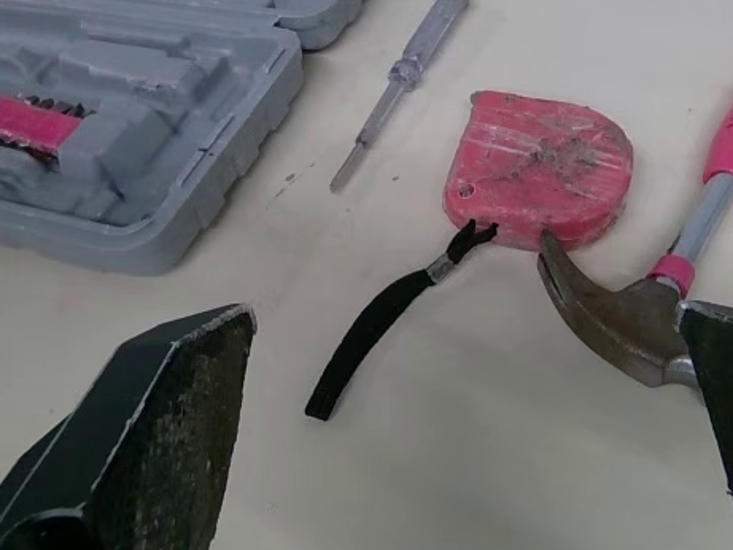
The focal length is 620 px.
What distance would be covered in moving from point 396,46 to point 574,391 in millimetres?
169

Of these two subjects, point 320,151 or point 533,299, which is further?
point 320,151

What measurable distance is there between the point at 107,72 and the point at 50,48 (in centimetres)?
4.7

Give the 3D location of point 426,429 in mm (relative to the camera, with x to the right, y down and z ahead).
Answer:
(16, 40, 162)

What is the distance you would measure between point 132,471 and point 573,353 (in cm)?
13.2

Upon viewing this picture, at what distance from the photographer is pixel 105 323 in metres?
0.20

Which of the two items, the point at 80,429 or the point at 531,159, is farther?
the point at 531,159

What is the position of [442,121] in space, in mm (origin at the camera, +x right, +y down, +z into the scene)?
(28, -57, 232)

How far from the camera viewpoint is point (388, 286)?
19.2 centimetres

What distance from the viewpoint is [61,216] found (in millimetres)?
211

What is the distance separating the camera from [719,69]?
22.5 cm

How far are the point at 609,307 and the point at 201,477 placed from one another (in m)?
0.13

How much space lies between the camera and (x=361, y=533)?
5.79 inches

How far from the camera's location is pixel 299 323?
0.19 metres

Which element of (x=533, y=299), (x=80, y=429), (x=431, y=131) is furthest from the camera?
(x=431, y=131)

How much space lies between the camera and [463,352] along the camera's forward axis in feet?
0.57

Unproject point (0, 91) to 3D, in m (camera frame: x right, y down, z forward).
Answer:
(-0.157, -0.079, 0.277)

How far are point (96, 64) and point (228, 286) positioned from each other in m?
0.13

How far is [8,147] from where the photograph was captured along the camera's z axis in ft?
0.79

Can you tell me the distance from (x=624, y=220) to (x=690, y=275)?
30mm

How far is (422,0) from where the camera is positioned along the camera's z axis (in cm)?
28.2

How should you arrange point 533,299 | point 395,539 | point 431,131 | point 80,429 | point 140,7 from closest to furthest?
1. point 80,429
2. point 395,539
3. point 533,299
4. point 431,131
5. point 140,7

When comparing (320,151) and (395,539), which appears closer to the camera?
(395,539)
